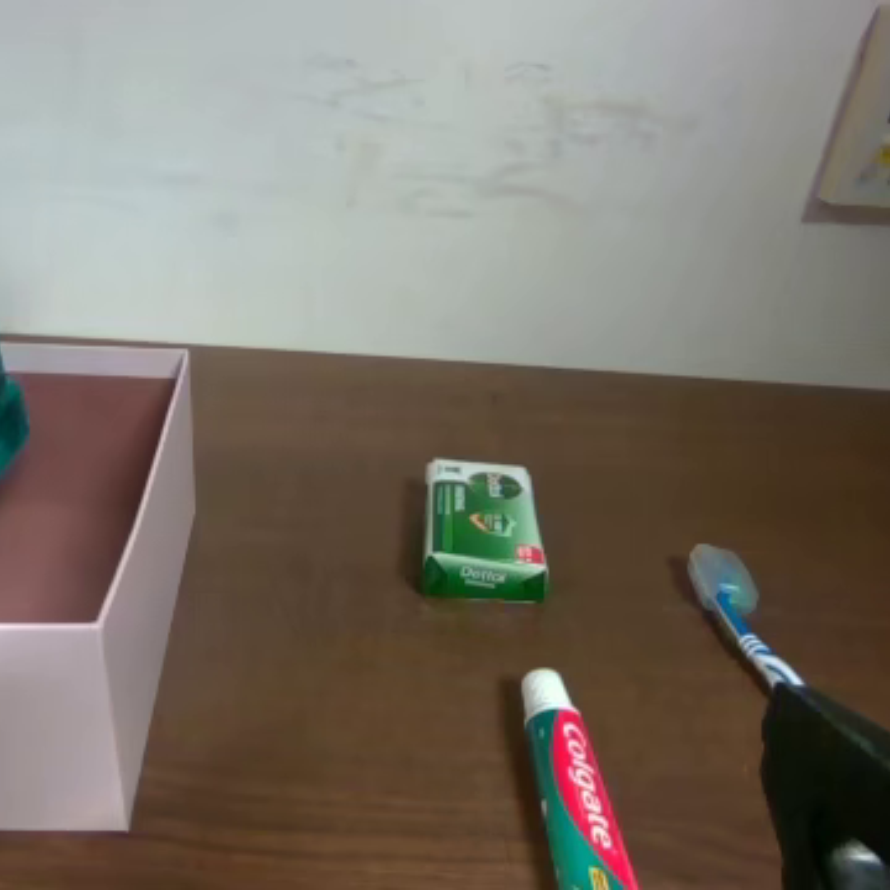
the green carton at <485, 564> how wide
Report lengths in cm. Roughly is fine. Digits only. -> 5
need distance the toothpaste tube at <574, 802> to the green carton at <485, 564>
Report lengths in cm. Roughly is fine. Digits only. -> 12
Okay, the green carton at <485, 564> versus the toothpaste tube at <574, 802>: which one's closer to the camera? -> toothpaste tube
